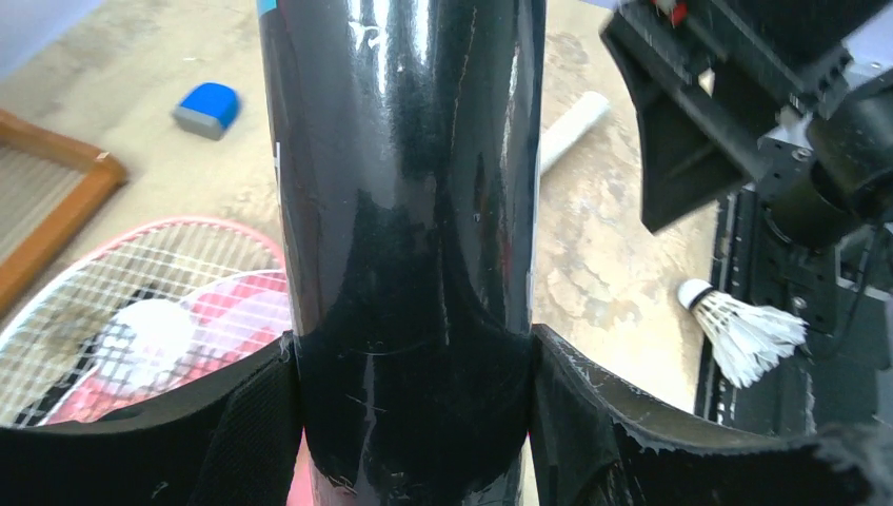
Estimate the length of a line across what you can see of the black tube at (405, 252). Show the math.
True span ≈ 5.6 cm
Endpoints: (288, 252), (532, 252)
Span in pixels = 532 - 288 = 244 px
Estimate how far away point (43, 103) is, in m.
0.432
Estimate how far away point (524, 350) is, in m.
0.113
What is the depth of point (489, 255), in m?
0.097
